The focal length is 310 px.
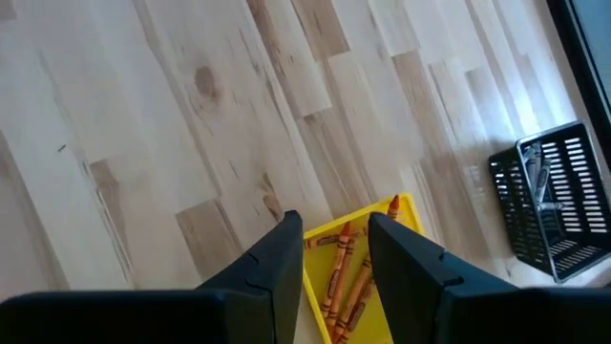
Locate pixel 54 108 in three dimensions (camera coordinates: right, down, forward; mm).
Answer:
(-205, -51, 244)

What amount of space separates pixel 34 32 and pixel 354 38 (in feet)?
0.93

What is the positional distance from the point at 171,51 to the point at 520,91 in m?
0.41

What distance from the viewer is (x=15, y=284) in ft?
0.74

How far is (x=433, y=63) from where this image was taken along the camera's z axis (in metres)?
0.36

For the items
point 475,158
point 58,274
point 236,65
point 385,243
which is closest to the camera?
point 385,243

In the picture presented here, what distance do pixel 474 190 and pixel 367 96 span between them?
0.561 ft

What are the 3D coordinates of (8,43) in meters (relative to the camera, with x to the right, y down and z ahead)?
(-0.236, -0.100, 0.239)

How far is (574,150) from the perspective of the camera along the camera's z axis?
0.36m

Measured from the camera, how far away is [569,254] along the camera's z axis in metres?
0.36

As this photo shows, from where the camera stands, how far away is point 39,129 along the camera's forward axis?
24.0 cm

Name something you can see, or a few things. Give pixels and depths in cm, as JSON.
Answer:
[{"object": "yellow tray", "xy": [320, 286], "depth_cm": 29.1}]

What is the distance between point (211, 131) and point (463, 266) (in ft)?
0.82

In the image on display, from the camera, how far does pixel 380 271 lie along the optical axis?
92 mm

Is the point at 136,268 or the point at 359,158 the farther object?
the point at 359,158

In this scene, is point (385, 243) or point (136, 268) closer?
point (385, 243)

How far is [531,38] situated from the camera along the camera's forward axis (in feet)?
1.35

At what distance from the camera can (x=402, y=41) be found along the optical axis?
0.35m
